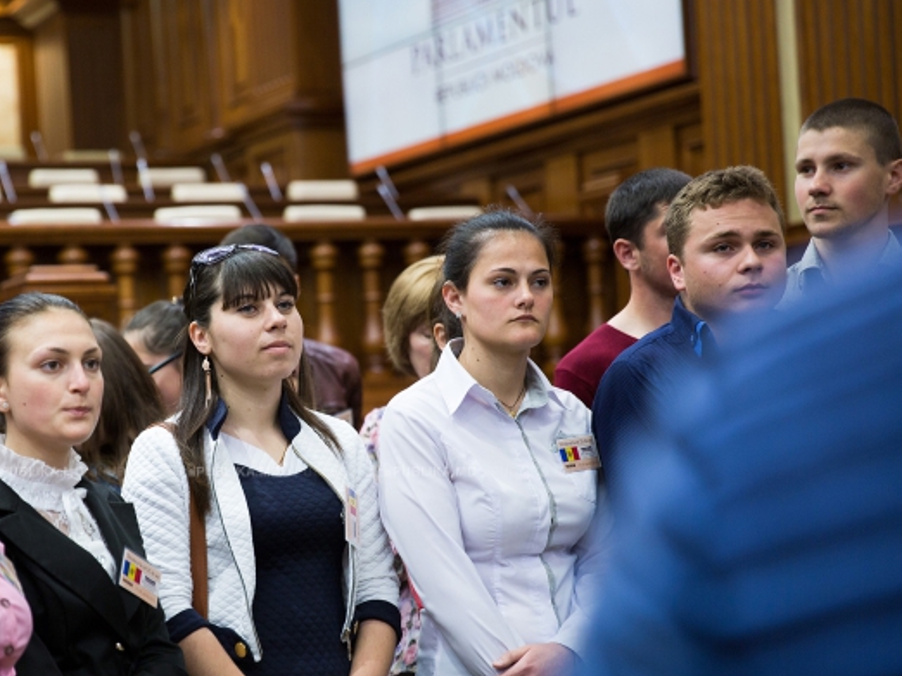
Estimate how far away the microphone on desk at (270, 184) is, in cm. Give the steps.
Edge pixels: (263, 161), (279, 202)
True size: about 34.1 cm
Size in pixels = sqrt((279 - 263)^2 + (202 - 161)^2) = 44 px
Focal length: about 1390 px
Distance = focal length * true size / size in pixels = 1390 * 34.1 / 44 = 1077.2 cm
